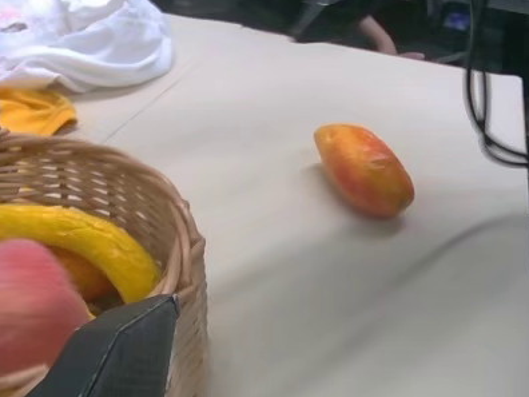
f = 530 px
(1) Centring the mango horizontally in the frame: does it need to travel right or left? Answer in JSON.
Solution: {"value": "left"}
(2) is the mango too wide for a gripper opening of 4.1 in? Answer in JSON.
Solution: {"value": false}
